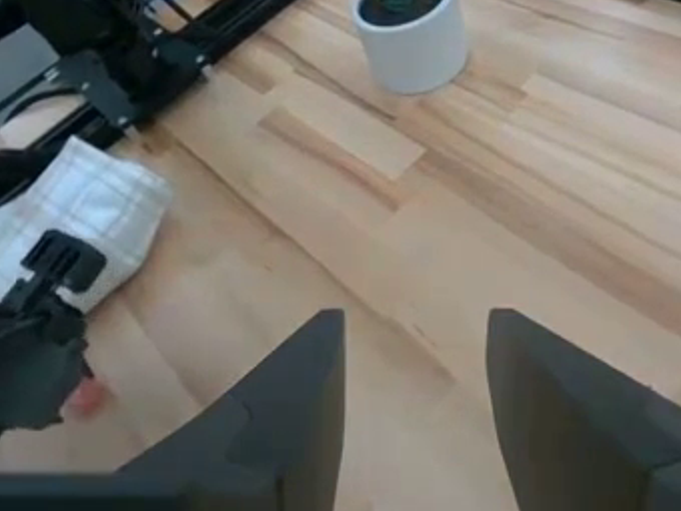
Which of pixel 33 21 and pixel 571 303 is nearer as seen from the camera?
pixel 571 303

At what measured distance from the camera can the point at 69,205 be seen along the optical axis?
1.931 ft

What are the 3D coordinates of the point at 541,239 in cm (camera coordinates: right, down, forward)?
(14.9, -1.2, 47.2)

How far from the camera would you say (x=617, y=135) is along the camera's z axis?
50.0 cm

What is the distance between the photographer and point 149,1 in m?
0.742

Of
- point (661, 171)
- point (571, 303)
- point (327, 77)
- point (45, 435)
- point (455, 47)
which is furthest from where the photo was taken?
point (327, 77)

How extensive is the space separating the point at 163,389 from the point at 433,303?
21.7 cm

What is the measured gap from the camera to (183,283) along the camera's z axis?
1.852 feet

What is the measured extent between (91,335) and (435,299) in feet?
0.983

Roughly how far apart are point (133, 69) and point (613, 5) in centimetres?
49.4

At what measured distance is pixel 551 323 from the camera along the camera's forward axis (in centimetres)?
43.3

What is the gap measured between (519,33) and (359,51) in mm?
165

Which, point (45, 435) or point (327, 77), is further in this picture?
point (327, 77)

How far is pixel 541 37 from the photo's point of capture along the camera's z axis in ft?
1.933

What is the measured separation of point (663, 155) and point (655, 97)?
6.3cm

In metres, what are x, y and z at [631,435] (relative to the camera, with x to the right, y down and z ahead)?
(0.029, 0.018, 0.064)

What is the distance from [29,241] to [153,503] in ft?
2.040

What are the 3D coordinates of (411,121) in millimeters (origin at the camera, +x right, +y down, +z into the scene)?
(66, -123, 583)

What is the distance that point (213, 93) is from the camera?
70.8 centimetres

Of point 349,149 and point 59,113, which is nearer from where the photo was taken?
point 349,149

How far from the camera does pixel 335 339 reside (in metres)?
0.093

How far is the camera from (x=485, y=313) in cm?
45.4

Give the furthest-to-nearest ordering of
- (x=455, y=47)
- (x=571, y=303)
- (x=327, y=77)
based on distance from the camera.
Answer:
1. (x=327, y=77)
2. (x=455, y=47)
3. (x=571, y=303)
